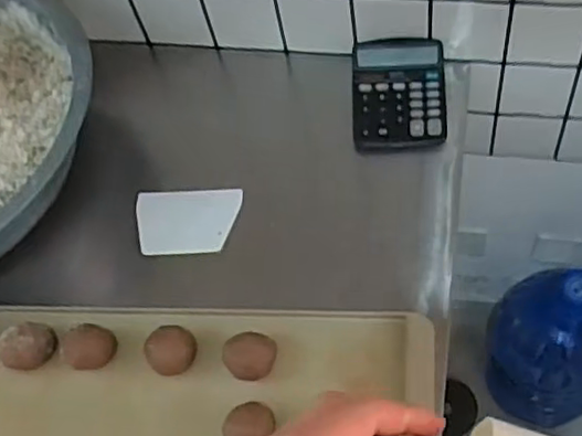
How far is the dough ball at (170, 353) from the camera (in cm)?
68.7
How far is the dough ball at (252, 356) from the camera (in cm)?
68.4
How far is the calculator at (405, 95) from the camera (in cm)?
86.1
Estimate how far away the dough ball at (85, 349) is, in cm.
68.8
